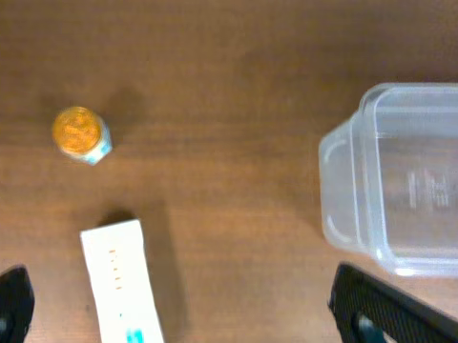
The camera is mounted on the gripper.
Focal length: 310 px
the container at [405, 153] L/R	right
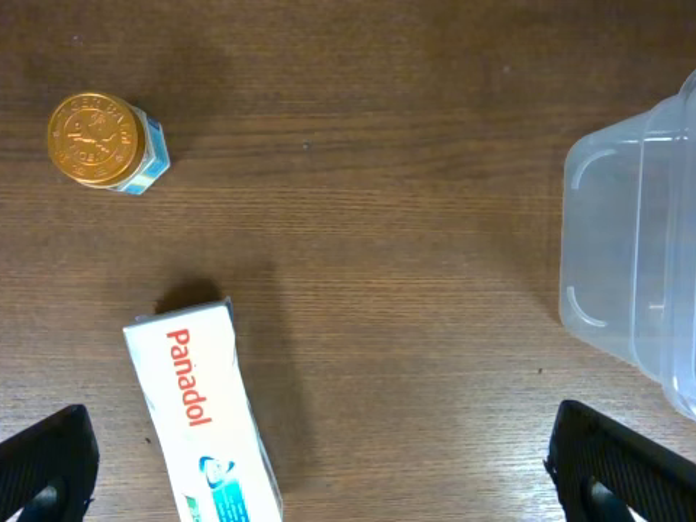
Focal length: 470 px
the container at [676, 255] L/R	right
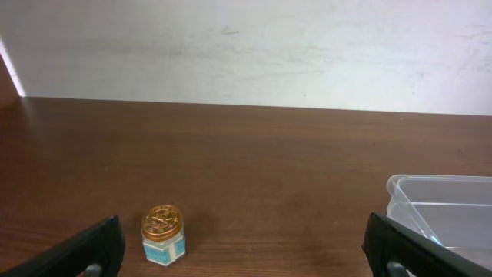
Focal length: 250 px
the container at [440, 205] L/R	right
